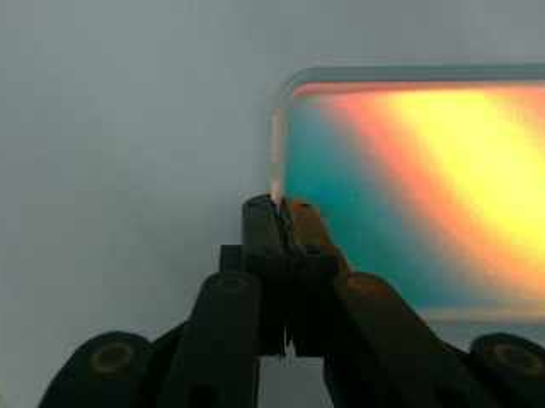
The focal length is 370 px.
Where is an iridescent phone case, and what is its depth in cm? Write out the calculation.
Position in the image: (445, 158)
Endpoints: (438, 68), (438, 327)
Span in the image = 327 - 68 = 259 px
Physical span: about 7.2 cm
Distance from the camera = focal length * physical span / span in the image = 370 * 7.2 / 259 = 10.3 cm
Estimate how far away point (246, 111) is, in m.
0.11
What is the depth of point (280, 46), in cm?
10.9
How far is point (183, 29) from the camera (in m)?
0.11
